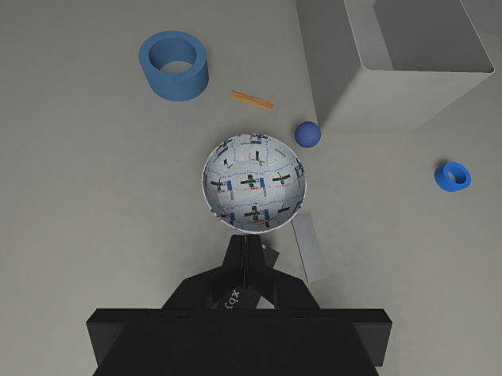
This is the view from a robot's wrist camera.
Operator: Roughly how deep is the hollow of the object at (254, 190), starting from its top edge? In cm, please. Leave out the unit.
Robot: 5
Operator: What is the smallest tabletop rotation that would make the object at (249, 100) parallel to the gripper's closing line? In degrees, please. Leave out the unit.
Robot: 16
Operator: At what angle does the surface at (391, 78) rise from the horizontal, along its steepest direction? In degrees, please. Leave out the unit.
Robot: 90
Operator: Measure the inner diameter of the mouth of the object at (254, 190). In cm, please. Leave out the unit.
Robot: 14
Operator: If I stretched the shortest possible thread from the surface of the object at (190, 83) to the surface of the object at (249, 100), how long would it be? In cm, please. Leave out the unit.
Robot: 5
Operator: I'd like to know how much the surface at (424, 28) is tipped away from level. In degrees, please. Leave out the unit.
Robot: 90
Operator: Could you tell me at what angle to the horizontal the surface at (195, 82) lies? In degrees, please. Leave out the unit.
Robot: 90
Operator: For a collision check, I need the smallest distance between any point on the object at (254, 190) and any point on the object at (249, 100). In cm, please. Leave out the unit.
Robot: 9
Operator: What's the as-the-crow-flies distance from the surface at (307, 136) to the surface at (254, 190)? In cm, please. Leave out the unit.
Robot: 12
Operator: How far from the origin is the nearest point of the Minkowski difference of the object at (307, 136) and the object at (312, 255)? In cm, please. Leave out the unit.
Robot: 11
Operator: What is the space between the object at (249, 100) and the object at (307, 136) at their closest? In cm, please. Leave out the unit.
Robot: 6
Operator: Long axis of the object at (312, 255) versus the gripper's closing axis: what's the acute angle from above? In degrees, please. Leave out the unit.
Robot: 78
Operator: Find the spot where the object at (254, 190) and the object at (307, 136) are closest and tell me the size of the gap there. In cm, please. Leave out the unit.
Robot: 4
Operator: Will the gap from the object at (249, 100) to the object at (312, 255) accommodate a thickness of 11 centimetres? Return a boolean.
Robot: true
